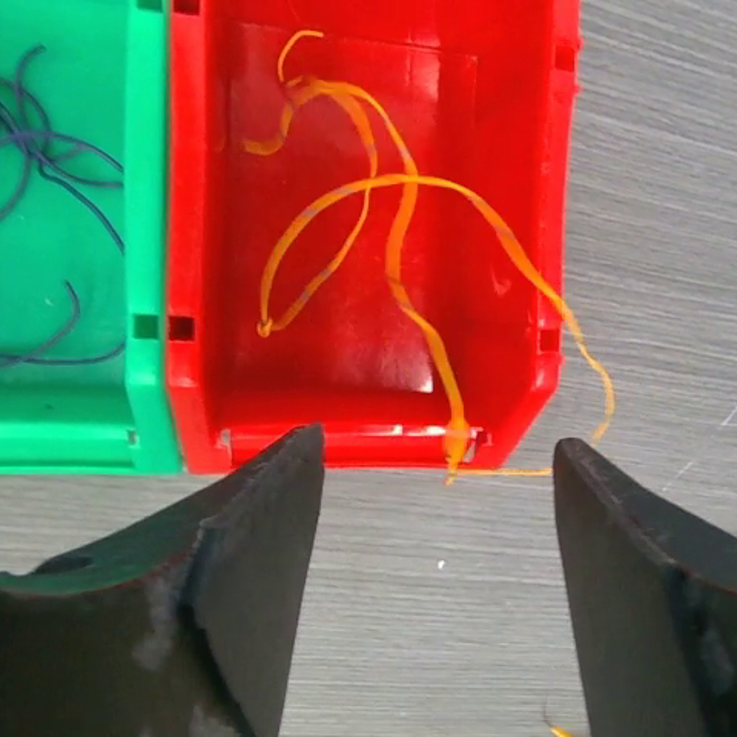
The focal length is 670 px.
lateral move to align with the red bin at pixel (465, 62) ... right: 0.4 in
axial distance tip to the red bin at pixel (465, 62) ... 7.4 in
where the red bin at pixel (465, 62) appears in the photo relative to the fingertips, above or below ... above
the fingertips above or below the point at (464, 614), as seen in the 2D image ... above
